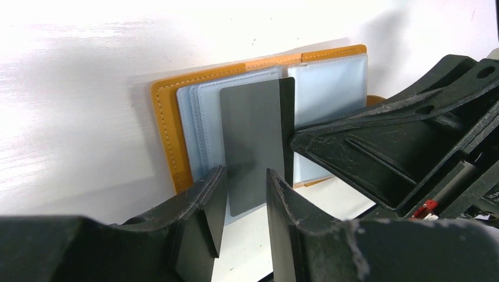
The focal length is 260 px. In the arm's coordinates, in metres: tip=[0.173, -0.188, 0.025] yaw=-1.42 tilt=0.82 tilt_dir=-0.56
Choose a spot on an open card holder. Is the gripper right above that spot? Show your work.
Open card holder: pixel (167, 117)
Going straight down, the gripper lands at: (235, 166)
Error right in the image ≈ -0.037 m
Error up in the image ≈ 0.034 m
Image right, in the arm's axes = (cos(yaw), sin(yaw)) = (cos(-1.42), sin(-1.42)) = (0.150, -0.989)
Image up, in the arm's axes = (-sin(yaw), cos(yaw)) = (0.989, 0.150)
Move = error right * image right + error up * image up = -0.037 * (0.150, -0.989) + 0.034 * (0.989, 0.150) = (0.028, 0.042) m
Target = tip + move = (0.173, -0.188) + (0.028, 0.042) = (0.201, -0.146) m
Distance to move = sqrt(0.028^2 + 0.042^2) = 0.050 m
Lined up (within 0.02 m)? 0.050 >= 0.02, so no
